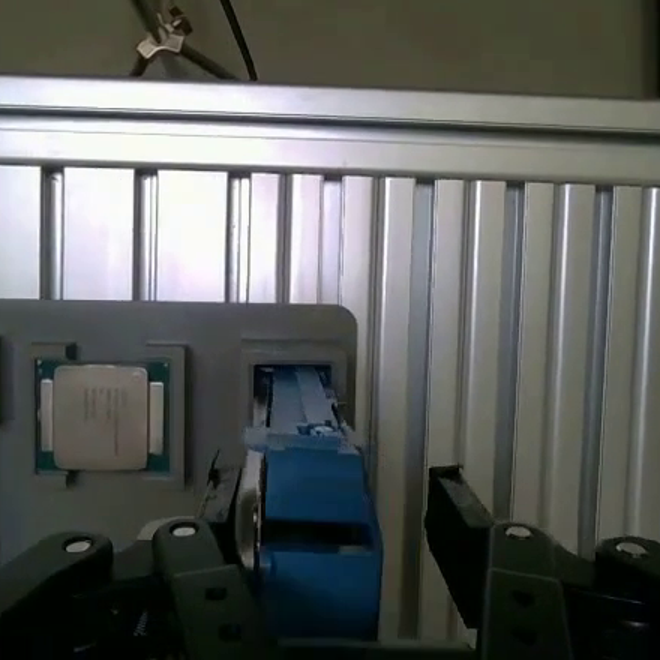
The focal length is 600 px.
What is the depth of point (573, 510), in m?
0.266
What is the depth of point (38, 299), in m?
0.248
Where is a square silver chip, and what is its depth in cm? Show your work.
Pixel: (101, 401)
Edge pixels: (101, 365), (101, 470)
Apparent size = 470 - 365 = 105 px
Physical size ≈ 4.2 cm
Distance = focal length × physical size / apparent size = 600 × 4.2 / 105 = 24.0 cm
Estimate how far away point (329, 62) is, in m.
1.012
